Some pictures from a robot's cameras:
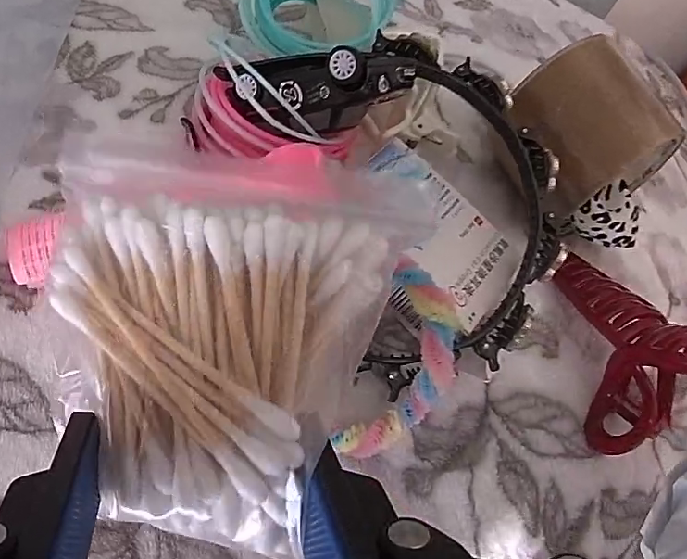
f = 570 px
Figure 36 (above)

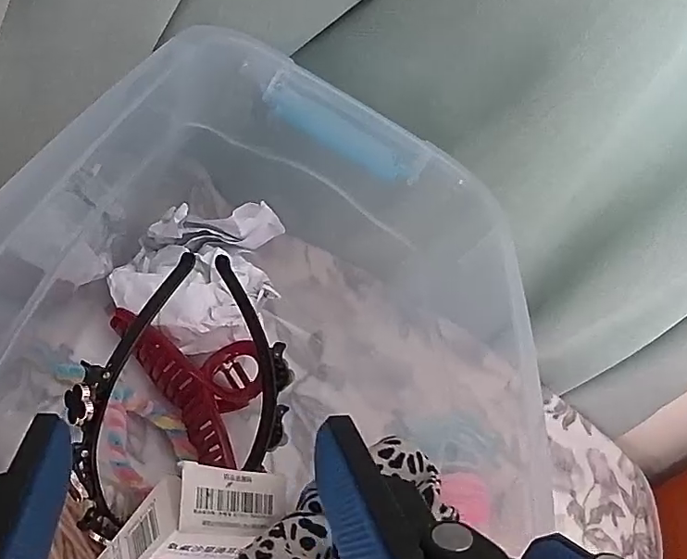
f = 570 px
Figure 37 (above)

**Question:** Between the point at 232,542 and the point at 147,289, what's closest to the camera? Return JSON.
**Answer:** {"value": "point at 232,542"}

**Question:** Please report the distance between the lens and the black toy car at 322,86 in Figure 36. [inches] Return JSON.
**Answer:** {"value_in": 7.4}

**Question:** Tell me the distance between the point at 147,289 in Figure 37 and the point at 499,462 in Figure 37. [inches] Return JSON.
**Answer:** {"value_in": 8.2}

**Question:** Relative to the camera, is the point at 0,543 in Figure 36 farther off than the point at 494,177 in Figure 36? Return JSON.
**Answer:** {"value": false}

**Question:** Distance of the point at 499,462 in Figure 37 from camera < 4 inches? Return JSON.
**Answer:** {"value": false}

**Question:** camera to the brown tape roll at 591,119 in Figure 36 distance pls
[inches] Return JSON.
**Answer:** {"value_in": 8.2}

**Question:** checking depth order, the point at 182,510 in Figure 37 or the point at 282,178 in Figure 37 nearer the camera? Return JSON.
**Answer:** {"value": "point at 182,510 in Figure 37"}

